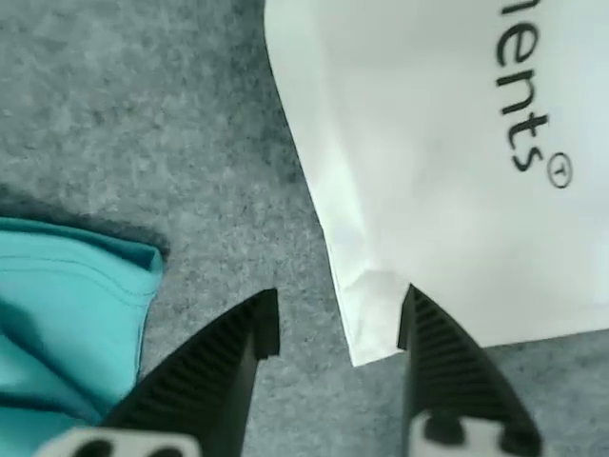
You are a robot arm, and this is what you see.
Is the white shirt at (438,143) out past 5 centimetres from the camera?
yes
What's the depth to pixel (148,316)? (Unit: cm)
16.3
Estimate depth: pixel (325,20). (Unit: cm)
10.6
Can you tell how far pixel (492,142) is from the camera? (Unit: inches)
5.1
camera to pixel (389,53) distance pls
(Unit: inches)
4.4
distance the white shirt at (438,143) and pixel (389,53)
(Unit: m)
0.031
